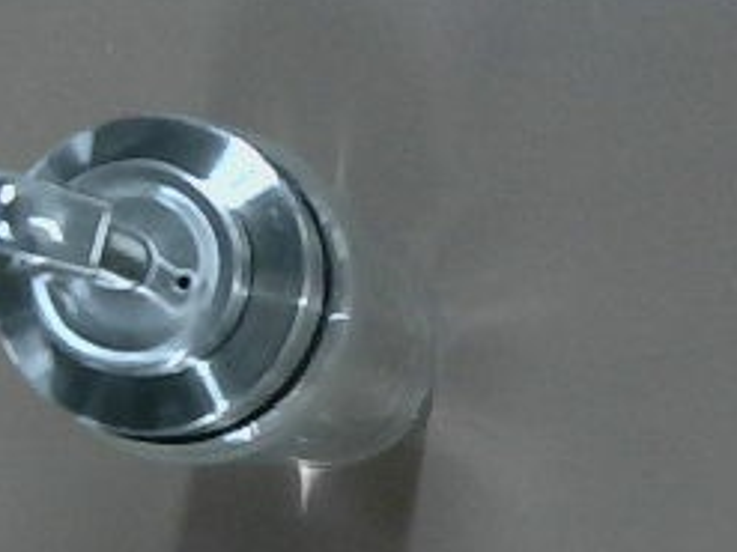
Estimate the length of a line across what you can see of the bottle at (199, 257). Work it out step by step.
True span ≈ 5.7 cm
Opposite edges: (199, 123), (199, 460)
Span in pixels = 460 - 123 = 337 px
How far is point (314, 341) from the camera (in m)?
0.23
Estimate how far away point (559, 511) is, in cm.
37.2
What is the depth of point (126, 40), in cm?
39.0
